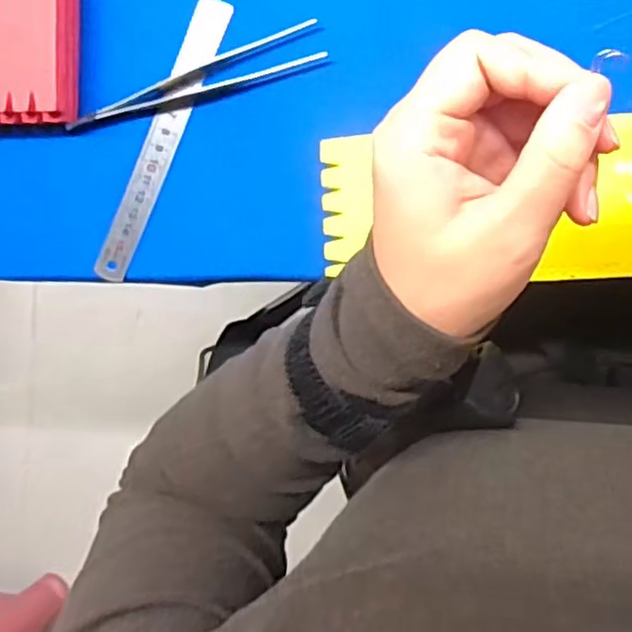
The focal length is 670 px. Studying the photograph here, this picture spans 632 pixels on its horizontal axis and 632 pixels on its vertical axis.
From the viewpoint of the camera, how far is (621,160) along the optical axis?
12.30 inches

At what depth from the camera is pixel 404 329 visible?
0.228 metres

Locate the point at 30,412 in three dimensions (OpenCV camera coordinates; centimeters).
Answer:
(-48.1, 15.0, 132.3)

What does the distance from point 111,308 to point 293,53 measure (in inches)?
37.46

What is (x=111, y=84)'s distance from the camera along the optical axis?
407mm

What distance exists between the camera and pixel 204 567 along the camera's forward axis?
30.6 centimetres

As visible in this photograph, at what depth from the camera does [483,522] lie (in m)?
0.263

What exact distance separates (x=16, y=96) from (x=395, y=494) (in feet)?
0.971

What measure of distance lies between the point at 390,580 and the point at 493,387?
91 mm

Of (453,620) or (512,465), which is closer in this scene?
(453,620)

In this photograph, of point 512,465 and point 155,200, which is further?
point 155,200

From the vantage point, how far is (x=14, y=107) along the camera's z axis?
1.282 feet

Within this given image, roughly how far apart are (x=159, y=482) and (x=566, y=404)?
0.229 meters

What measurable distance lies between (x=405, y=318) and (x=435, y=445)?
0.331ft

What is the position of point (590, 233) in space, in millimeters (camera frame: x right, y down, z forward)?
(140, -41, 319)

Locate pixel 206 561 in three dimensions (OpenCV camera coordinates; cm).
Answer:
(-4.1, 9.7, 31.0)

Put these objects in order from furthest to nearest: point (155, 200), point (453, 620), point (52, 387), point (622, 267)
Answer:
point (52, 387)
point (155, 200)
point (622, 267)
point (453, 620)

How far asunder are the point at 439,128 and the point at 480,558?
0.497 ft

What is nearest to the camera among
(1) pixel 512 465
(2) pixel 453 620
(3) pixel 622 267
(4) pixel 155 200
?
(2) pixel 453 620

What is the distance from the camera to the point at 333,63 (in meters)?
0.361

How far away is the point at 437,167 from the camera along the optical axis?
0.200 m

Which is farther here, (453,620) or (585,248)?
(585,248)

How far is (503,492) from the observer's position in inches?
10.75
